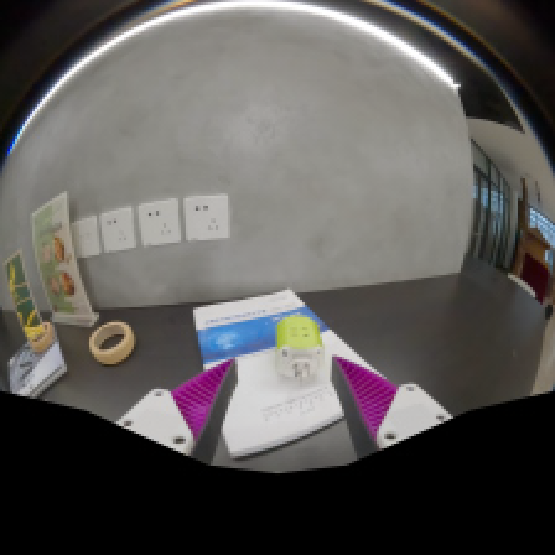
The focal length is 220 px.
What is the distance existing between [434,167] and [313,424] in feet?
2.429

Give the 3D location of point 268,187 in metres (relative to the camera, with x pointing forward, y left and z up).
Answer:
(0.420, 0.019, 0.184)

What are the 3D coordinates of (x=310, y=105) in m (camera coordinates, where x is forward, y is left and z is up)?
(0.357, -0.072, 0.375)

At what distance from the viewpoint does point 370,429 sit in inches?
2.62

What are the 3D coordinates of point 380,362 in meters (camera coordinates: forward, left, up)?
(0.316, -0.173, -0.146)

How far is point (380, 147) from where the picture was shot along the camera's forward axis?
1.400 feet

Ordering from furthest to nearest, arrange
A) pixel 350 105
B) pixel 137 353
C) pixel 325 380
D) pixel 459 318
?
pixel 459 318 → pixel 350 105 → pixel 137 353 → pixel 325 380

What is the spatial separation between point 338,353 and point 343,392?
0.221 m

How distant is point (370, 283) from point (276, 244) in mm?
303

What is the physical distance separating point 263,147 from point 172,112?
21.8 cm

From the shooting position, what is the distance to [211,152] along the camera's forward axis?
36.3 centimetres

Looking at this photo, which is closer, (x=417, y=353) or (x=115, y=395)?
(x=115, y=395)

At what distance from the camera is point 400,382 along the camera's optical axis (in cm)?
27.0

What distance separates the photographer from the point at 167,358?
32.1 centimetres

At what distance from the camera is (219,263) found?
1.516 feet

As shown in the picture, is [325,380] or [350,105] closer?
[325,380]

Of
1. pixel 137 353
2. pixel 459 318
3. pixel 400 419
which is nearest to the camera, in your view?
pixel 400 419

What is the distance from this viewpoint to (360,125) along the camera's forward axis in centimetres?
39.4

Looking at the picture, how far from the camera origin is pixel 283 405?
0.235 m

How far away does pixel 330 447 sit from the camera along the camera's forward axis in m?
0.191

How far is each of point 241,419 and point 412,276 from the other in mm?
657

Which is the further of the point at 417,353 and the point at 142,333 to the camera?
the point at 142,333

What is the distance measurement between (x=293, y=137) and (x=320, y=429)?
0.510 meters
